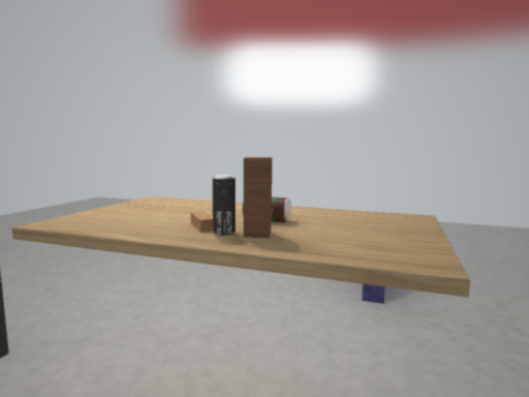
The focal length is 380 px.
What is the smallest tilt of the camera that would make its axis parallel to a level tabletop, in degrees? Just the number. 9
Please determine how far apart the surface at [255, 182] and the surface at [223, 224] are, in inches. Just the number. 5
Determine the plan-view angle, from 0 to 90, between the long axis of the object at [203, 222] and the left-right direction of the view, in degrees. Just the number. 66
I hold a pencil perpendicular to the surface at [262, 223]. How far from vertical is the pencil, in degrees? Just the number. 90
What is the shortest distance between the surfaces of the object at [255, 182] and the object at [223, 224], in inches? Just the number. 1
